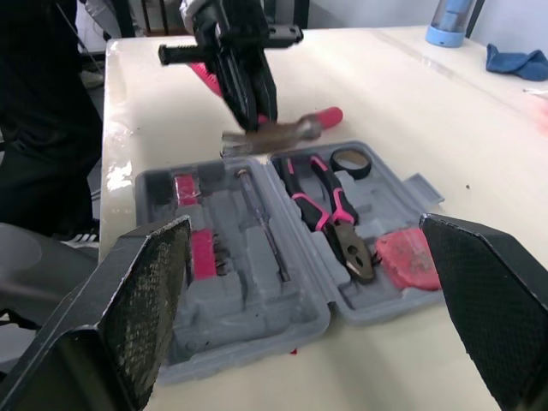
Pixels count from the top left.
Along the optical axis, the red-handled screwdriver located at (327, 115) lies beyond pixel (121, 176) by 65 mm.
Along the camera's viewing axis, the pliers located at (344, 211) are 290 mm out.
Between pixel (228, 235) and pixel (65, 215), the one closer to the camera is pixel (228, 235).
